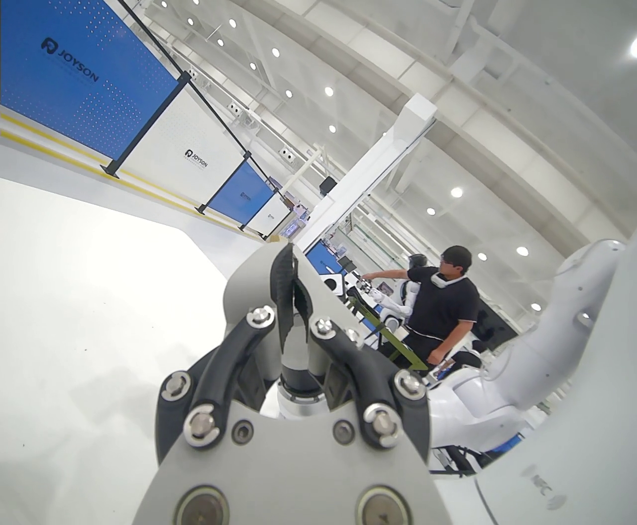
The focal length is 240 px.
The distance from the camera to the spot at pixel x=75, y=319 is 0.9ft.
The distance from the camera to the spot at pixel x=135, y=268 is 1.4ft.
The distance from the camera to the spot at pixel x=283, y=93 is 19.8ft.
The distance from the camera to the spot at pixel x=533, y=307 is 16.9ft.
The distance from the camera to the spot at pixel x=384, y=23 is 11.4ft.
